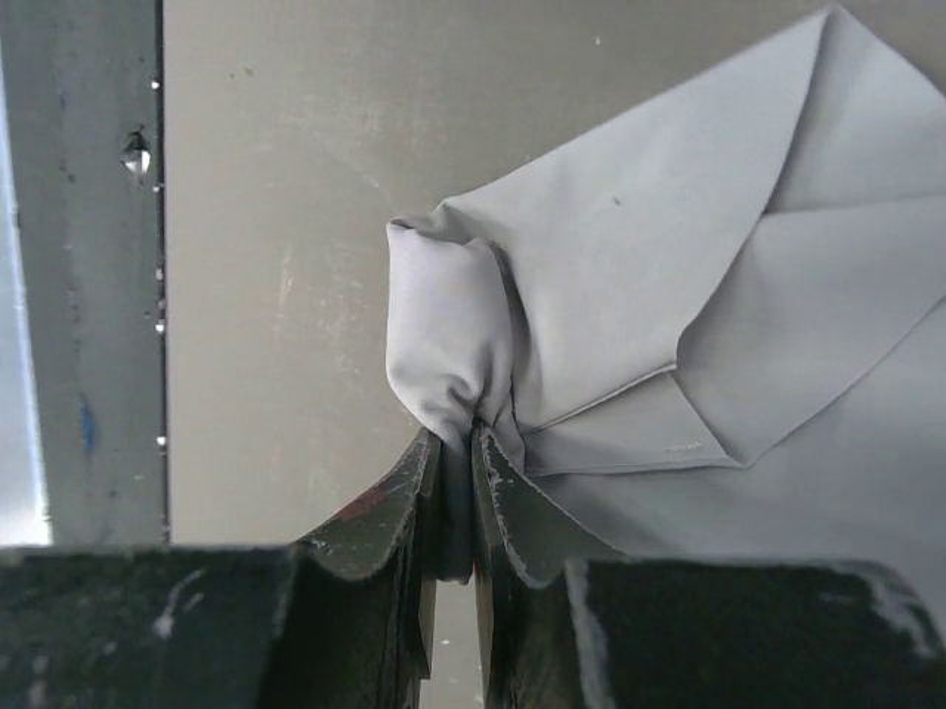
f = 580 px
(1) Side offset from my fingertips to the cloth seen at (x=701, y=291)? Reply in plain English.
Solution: Looks like 5.0 centimeters right.
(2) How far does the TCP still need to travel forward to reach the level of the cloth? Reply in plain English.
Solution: Approx. 0.5 centimeters.
